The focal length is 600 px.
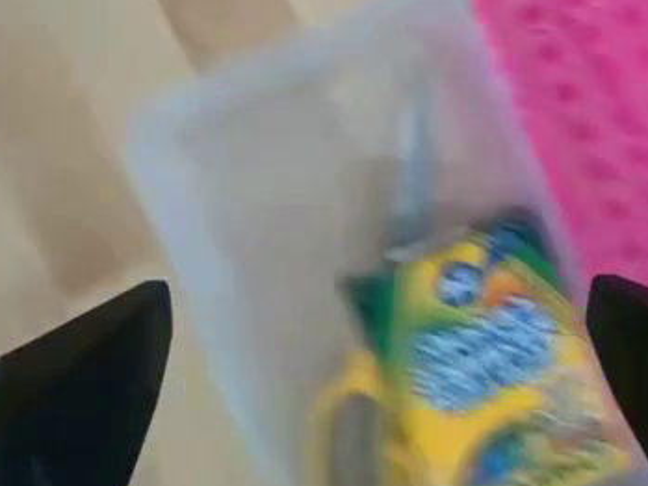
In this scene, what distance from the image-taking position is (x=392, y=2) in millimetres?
233

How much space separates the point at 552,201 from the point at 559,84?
0.150ft

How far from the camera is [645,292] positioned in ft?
0.328

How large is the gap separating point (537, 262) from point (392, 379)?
63mm

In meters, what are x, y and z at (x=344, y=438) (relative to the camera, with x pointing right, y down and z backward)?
(0.008, 0.080, -0.250)

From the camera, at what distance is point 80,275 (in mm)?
250

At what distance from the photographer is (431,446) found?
0.203m

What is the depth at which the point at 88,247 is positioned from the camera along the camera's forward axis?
0.249 m

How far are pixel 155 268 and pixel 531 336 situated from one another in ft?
0.486

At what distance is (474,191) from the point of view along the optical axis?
9.33 inches

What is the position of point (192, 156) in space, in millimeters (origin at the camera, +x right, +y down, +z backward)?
(-54, -35, -243)

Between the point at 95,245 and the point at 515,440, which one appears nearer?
the point at 515,440

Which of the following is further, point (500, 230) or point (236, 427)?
point (236, 427)

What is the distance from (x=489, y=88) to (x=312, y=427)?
0.507ft

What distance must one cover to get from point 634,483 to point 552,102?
15.4cm

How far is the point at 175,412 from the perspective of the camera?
25.3 centimetres

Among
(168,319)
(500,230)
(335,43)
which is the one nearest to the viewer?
(168,319)

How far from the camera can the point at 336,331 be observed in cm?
24.6

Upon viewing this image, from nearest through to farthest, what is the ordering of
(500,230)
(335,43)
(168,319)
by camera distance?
1. (168,319)
2. (500,230)
3. (335,43)

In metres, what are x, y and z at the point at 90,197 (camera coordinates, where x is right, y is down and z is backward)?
(-0.096, -0.019, -0.247)

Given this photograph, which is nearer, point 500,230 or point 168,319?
point 168,319

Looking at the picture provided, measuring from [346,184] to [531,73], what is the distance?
85mm

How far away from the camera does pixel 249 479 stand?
0.254 metres
